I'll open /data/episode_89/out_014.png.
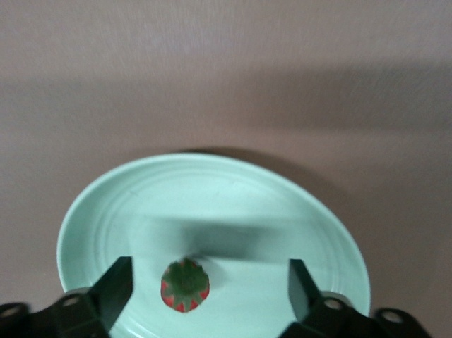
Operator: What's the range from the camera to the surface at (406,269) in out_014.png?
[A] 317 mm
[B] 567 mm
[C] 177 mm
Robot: C
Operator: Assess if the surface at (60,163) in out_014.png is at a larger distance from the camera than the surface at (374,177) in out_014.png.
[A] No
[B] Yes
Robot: B
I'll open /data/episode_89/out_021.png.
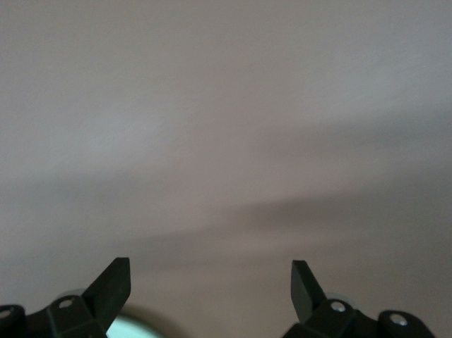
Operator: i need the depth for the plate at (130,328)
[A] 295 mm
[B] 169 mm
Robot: A
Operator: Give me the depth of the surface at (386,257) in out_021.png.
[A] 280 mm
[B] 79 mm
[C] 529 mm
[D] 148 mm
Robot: A
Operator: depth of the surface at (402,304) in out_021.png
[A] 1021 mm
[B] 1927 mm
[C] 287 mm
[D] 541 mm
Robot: C
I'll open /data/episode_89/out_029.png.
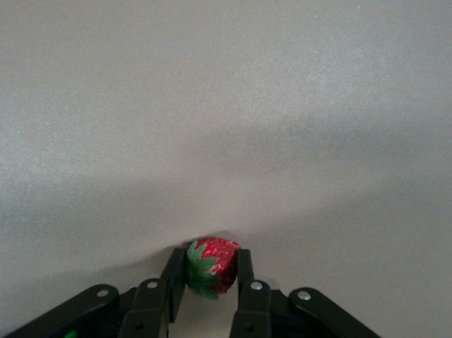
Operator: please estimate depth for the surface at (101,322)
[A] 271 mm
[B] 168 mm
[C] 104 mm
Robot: C
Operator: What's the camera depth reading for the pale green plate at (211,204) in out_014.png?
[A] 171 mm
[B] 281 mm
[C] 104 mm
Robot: A
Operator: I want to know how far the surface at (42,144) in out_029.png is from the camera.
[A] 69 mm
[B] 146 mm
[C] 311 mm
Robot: B
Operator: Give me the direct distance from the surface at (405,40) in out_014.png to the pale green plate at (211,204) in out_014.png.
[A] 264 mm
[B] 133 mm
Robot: B
